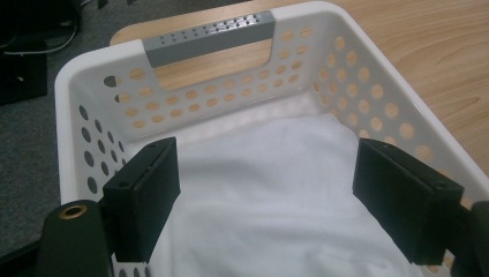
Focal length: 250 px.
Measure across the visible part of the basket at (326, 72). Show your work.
Actual size ≈ 18.2 cm
Edges: (57, 103), (422, 102)
Size in pixels = sqrt((422 - 57)^2 + (103 - 102)^2) = 365 px
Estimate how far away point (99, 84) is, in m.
0.141
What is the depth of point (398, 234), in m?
0.075
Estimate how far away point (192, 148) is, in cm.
16.8
